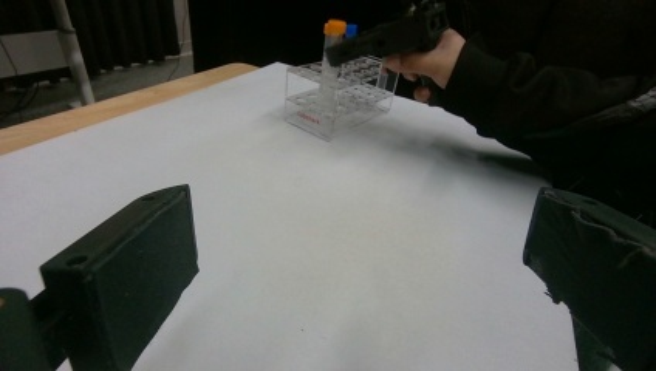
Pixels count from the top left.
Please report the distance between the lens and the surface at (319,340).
Around 0.209 m.
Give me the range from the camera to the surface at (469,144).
Around 0.472 m.
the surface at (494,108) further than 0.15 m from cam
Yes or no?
Yes.
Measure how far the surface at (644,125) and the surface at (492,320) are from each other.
Around 0.256 m.
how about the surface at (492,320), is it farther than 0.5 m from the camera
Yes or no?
No.
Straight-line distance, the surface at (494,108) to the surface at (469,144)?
Around 0.118 m.
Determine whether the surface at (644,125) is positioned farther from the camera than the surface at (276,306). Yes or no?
Yes.
